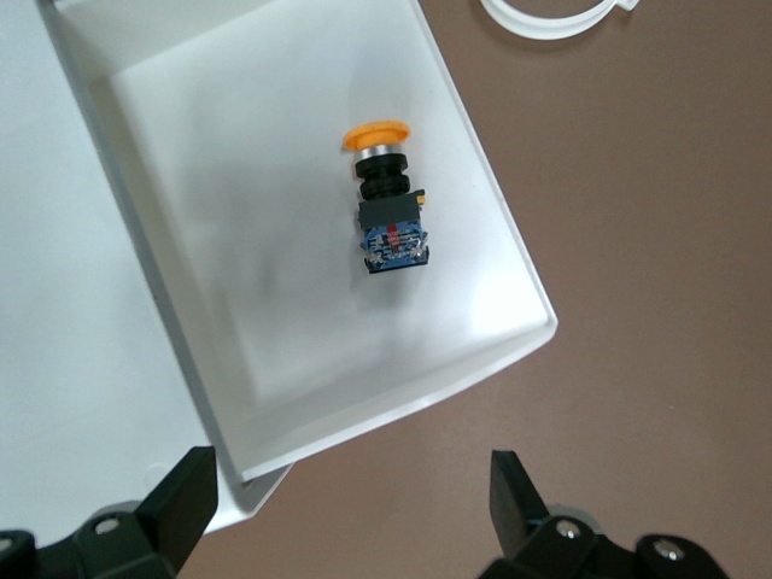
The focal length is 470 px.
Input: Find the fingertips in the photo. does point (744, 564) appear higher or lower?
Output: lower
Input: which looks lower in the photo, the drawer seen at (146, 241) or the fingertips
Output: the fingertips
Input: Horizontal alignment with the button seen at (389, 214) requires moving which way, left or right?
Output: right
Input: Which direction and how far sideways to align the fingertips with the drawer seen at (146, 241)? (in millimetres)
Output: left 108
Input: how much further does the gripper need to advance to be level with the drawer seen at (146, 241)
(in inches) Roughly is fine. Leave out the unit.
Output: 3
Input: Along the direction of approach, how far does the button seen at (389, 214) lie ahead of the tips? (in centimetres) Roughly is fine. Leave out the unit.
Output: 10
